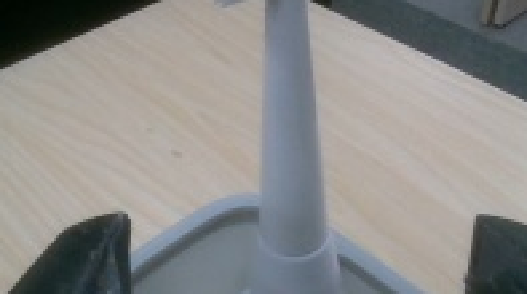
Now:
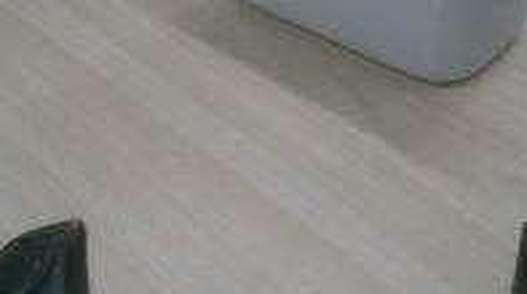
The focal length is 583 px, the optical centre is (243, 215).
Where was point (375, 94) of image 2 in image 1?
out of view
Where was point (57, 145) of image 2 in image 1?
out of view
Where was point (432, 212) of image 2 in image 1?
out of view
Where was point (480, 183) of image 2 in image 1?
out of view
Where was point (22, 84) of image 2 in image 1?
out of view
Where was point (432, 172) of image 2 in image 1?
out of view
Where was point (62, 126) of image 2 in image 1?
out of view
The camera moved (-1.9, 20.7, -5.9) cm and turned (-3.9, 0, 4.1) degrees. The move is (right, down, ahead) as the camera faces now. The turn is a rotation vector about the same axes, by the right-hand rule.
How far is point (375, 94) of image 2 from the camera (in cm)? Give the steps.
Same point in image 1: out of view, so can't triangulate
Depth ≈ 25.3 cm
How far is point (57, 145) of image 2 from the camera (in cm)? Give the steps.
Same point in image 1: out of view, so can't triangulate
Depth ≈ 25.9 cm
